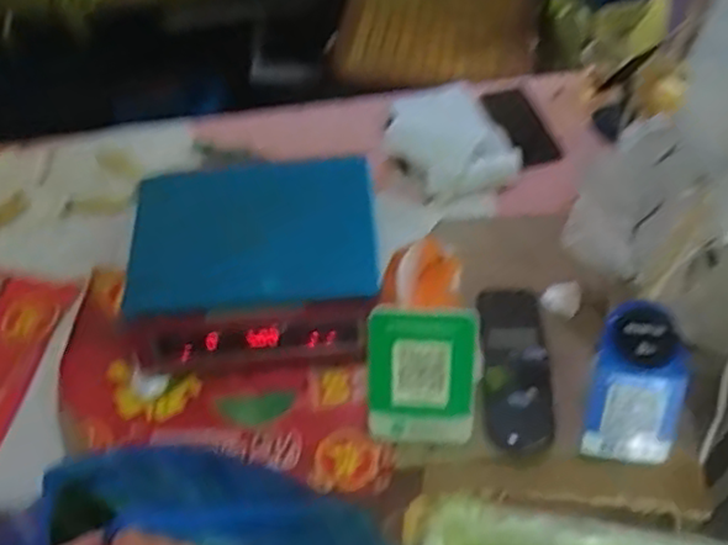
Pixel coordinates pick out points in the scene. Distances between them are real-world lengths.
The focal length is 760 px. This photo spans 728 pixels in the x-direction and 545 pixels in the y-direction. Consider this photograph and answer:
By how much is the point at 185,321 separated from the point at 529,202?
52.3 centimetres

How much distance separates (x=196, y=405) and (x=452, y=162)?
1.530 ft

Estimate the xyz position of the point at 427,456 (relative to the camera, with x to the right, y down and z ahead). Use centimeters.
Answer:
(7.1, 20.6, 84.3)

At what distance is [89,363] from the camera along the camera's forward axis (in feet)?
2.96

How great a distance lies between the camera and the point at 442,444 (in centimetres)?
84.1

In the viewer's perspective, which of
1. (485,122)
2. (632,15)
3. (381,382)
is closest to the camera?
(381,382)

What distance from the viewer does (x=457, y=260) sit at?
3.156ft

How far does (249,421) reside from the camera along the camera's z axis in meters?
0.87

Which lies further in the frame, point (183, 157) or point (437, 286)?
point (183, 157)

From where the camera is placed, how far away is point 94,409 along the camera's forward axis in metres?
0.91

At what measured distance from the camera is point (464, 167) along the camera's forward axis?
1.03 m

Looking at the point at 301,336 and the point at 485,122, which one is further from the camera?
the point at 485,122

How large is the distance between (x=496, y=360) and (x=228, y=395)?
32.4cm

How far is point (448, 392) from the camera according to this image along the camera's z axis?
81.4 centimetres

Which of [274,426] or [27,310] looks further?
[27,310]

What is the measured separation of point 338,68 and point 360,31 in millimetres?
96

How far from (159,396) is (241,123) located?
45.2cm

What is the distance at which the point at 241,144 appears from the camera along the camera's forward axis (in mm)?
1147

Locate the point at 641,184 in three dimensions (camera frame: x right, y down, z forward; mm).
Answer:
(289, -92, 788)

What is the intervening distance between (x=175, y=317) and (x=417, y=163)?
1.366ft

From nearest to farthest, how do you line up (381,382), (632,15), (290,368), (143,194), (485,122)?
(381,382)
(290,368)
(143,194)
(485,122)
(632,15)

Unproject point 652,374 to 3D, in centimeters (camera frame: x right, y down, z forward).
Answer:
(29.9, 10.6, 78.6)

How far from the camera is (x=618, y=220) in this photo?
81.2 cm
